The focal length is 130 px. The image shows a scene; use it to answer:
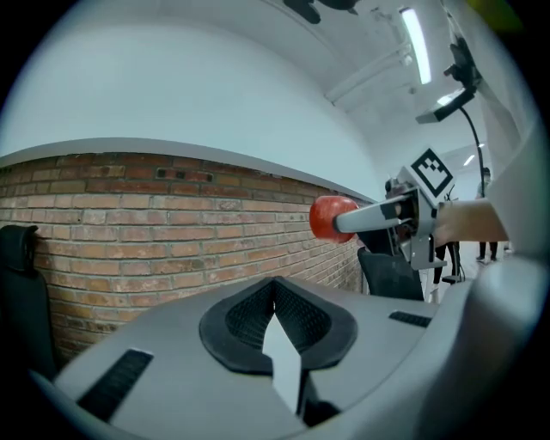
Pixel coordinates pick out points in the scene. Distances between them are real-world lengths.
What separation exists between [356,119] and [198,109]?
2.87m

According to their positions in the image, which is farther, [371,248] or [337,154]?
[337,154]

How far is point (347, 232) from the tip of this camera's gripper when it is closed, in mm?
98

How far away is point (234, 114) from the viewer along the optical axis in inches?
17.62

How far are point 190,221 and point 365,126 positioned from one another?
3388mm

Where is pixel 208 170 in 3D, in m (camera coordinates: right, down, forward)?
(-0.275, -0.202, 0.500)

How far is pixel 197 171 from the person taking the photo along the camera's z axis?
47.2 cm

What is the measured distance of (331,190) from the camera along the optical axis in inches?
42.35

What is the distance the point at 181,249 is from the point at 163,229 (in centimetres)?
9.9

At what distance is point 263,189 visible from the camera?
2.148 feet

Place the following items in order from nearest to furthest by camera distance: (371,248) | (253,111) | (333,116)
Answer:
(371,248)
(253,111)
(333,116)

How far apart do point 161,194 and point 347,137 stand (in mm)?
1907

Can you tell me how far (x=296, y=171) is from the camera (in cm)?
64.2

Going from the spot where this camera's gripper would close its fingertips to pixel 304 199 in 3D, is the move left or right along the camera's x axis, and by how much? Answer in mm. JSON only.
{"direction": "right", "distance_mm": 198}

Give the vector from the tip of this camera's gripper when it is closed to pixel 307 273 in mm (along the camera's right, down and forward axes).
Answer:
(203, 295, 649)

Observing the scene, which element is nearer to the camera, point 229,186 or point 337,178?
point 229,186

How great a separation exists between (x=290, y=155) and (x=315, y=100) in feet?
3.40

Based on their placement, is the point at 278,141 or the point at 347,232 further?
the point at 278,141

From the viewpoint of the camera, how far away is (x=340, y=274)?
1.01 metres

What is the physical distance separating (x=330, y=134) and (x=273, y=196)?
89.6 cm

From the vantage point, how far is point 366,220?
0.13 m

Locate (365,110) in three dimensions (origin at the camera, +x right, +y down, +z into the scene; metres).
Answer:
(1.676, -1.958, 1.649)

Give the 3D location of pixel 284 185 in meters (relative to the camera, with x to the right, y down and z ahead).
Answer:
(0.062, -0.192, 0.743)

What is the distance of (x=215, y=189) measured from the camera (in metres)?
0.51

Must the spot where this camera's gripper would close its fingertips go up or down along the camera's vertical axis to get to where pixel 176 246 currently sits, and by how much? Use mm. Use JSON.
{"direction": "down", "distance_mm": 49}

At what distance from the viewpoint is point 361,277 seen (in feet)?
4.37

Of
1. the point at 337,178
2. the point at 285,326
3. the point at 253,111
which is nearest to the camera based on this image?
the point at 285,326
